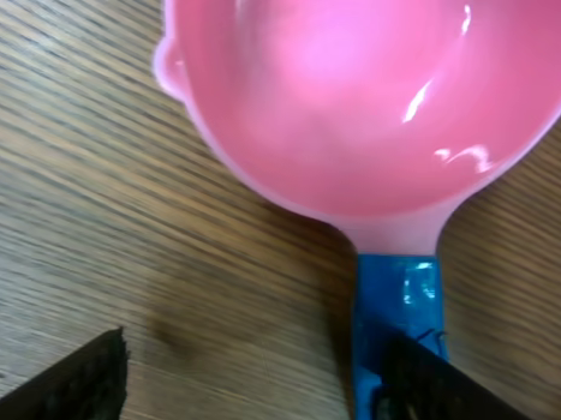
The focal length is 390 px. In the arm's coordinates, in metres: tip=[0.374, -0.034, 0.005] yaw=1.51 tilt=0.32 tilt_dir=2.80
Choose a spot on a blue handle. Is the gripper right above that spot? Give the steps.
Blue handle: pixel (399, 294)
Spot straight below the gripper: (254, 327)
Gap right in the picture ≈ 0.035 m
Gap up in the picture ≈ 0.014 m
Picture right, in the arm's axes = (cos(yaw), sin(yaw)) = (cos(1.51), sin(1.51)) = (0.061, 0.998)
Picture up, in the arm's axes = (-sin(yaw), cos(yaw)) = (-0.998, 0.061)
Move = gap right * picture right + gap up * picture up = 0.035 * (0.061, 0.998) + 0.014 * (-0.998, 0.061) = (-0.012, 0.036) m
Target = tip + move = (0.374, -0.034) + (-0.012, 0.036) = (0.362, 0.002) m
Distance to move = sqrt((-0.012)^2 + 0.036^2) = 0.038 m
Lined up (within 0.02 m)? 0.038 >= 0.02, so no
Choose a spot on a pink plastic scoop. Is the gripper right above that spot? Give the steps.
Pink plastic scoop: pixel (370, 103)
Spot straight below the gripper: (254, 327)
Gap right in the picture ≈ 0.027 m
Gap up in the picture ≈ 0.061 m
Picture right, in the arm's axes = (cos(yaw), sin(yaw)) = (cos(1.51), sin(1.51)) = (0.061, 0.998)
Picture up, in the arm's axes = (-sin(yaw), cos(yaw)) = (-0.998, 0.061)
Move = gap right * picture right + gap up * picture up = 0.027 * (0.061, 0.998) + 0.061 * (-0.998, 0.061) = (-0.059, 0.031) m
Target = tip + move = (0.374, -0.034) + (-0.059, 0.031) = (0.315, -0.003) m
Distance to move = sqrt((-0.059)^2 + 0.031^2) = 0.067 m
Lined up (within 0.02 m)? 0.067 >= 0.02, so no
